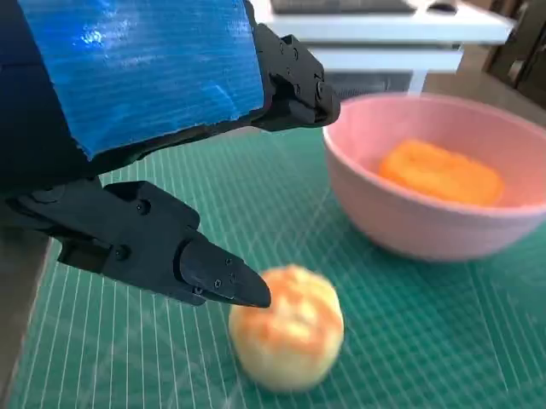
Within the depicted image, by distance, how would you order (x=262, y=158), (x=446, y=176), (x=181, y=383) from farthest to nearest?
1. (x=262, y=158)
2. (x=446, y=176)
3. (x=181, y=383)

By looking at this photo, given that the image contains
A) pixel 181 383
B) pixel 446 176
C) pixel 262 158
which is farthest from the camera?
pixel 262 158

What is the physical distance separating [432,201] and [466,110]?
0.587 feet

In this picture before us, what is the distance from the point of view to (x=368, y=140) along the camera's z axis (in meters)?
0.347

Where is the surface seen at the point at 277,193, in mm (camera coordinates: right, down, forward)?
(6, -14, 375)

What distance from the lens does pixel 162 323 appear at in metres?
0.248

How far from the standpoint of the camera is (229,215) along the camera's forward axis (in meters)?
0.345

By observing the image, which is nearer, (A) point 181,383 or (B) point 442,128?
(A) point 181,383

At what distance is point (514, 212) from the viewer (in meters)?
0.201

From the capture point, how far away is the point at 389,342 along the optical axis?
23.8 cm

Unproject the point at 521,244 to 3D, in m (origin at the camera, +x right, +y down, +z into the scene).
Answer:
(0.243, 0.037, 0.322)

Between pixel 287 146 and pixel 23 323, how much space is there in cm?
34.1

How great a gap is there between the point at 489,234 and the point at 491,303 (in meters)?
0.085

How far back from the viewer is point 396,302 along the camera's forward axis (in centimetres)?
26.6

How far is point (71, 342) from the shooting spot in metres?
0.233

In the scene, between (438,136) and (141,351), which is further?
(438,136)

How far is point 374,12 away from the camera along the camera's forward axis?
95.8 cm

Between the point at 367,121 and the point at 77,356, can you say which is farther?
the point at 367,121

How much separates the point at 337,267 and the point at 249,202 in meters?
0.121

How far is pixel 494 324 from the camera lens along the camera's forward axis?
0.827ft

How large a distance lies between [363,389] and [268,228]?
164mm

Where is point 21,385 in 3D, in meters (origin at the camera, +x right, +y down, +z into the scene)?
(-0.159, 0.114, 0.211)

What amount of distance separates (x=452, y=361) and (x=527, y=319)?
8.1 cm
